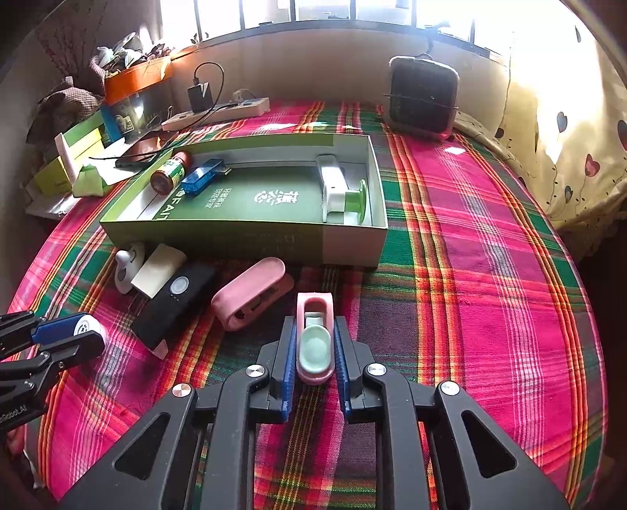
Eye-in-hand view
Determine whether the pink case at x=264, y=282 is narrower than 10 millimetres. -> no
